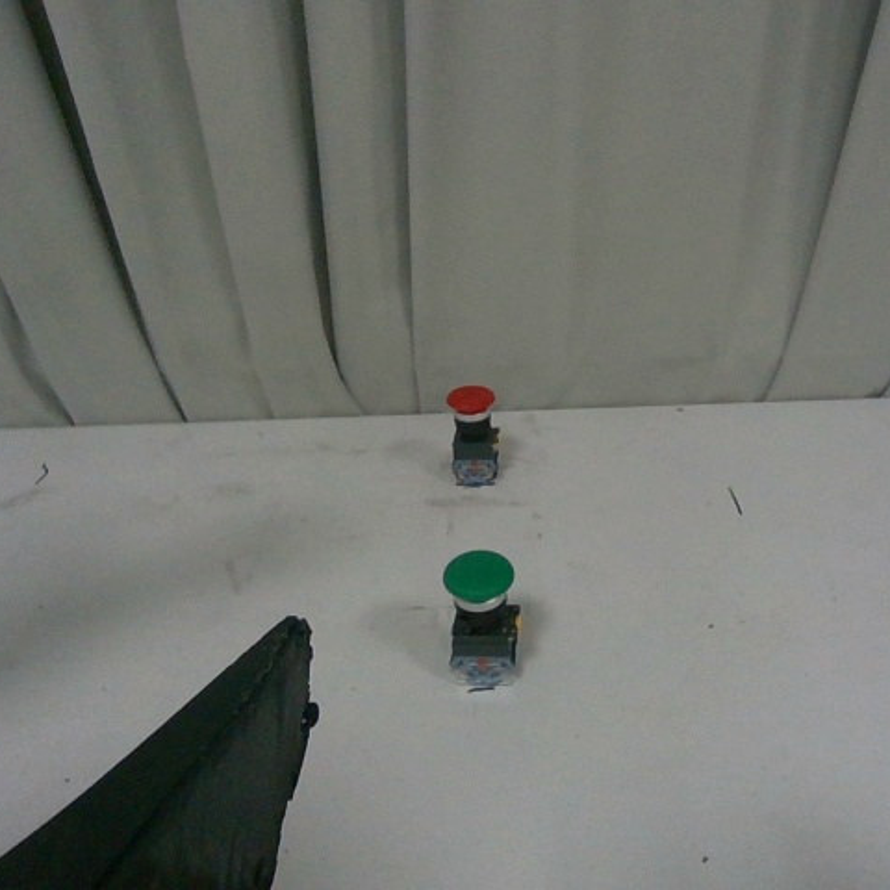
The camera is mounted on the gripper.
Q1. By how much, and which way, is the round cap at (479, 575) off to the side of the gripper (cm)? Answer in JSON. Positive means right.
A1. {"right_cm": -3.3}

Q2. how far forward along the gripper's axis is the round cap at (479, 575) relative to the finger tips
Answer in cm. Answer in JSON.
A2. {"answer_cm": 23.7}

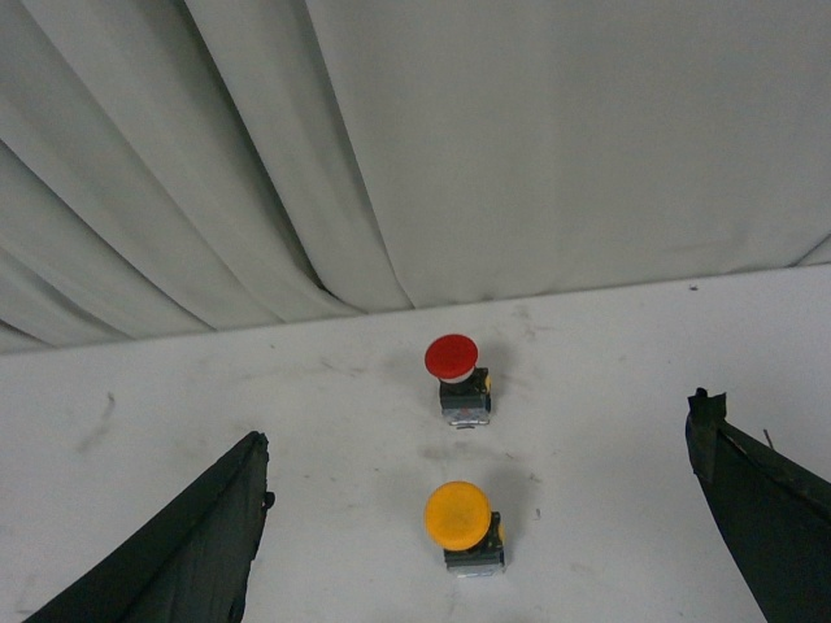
Q3. By how much, and which way, is the yellow cap at (457, 512) off to the side of the gripper (cm)? Answer in JSON. Positive means right.
A3. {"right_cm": 1.5}

Q4. how far forward along the gripper's axis is the round cap at (451, 356) relative to the finger tips
Answer in cm. Answer in JSON.
A4. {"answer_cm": 22.5}

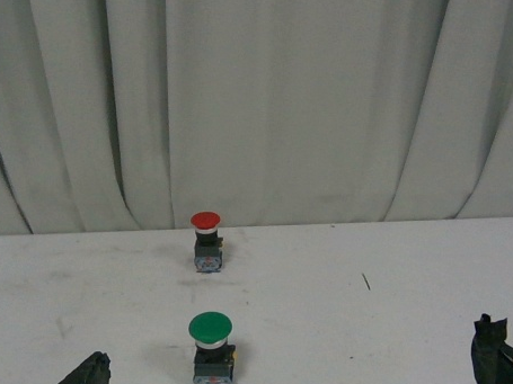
Q5. By how much, and which way, is the round cap at (211, 327) off to the side of the gripper (cm)? Answer in JSON. Use signs: + is right.
A5. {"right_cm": -3.3}

Q6. how far forward along the gripper's axis is the round cap at (211, 327) relative to the finger tips
Answer in cm. Answer in JSON.
A6. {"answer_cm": 23.7}

